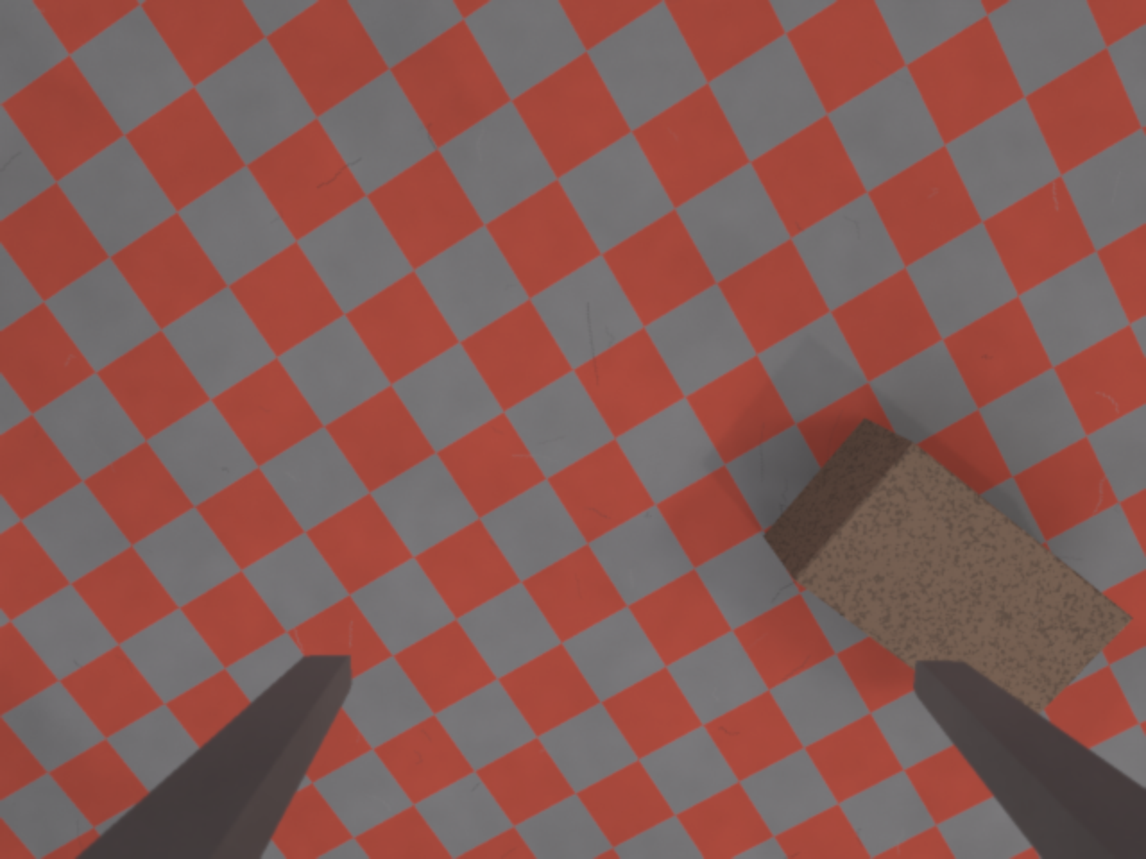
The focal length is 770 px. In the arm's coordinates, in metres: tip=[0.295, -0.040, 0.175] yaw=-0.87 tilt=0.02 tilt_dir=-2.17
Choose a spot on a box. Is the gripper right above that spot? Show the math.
Box: pixel (939, 569)
Spot straight below the gripper: (602, 462)
Gap right in the picture ~ 0.110 m
Gap up in the picture ~ -0.025 m
Picture right, in the arm's axes = (cos(yaw), sin(yaw)) = (cos(-0.87), sin(-0.87)) = (0.645, -0.764)
Picture up, in the arm's axes = (-sin(yaw), cos(yaw)) = (0.764, 0.645)
Move = gap right * picture right + gap up * picture up = 0.110 * (0.645, -0.764) + (-0.025) * (0.764, 0.645) = (0.052, -0.100) m
Target = tip + move = (0.295, -0.040) + (0.052, -0.100) = (0.347, -0.140) m
Length of the move = sqrt(0.052**2 + (-0.100)**2) = 0.113 m
Lined up (within 0.02 m)? 0.113 >= 0.02, so no
